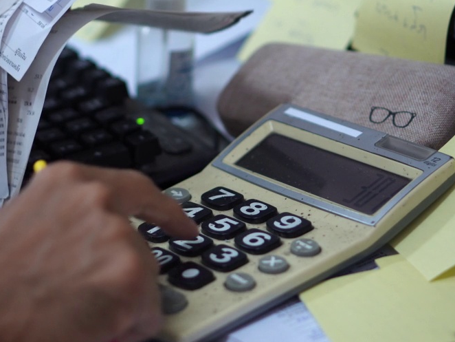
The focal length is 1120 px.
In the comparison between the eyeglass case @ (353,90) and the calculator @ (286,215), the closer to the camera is the calculator.
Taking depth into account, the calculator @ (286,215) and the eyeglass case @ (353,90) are 11.6 cm apart.
